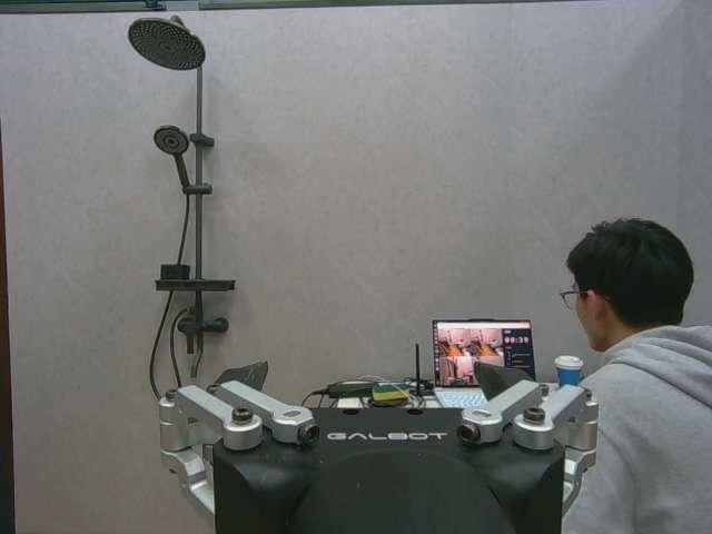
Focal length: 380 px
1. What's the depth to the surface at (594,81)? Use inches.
59.3 inches
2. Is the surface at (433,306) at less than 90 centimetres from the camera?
no
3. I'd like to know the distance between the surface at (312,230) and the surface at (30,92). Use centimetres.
125.7 centimetres
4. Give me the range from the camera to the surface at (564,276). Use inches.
58.4 inches
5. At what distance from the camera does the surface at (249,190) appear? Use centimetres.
149.7 centimetres
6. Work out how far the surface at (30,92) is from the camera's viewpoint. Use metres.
1.532 metres
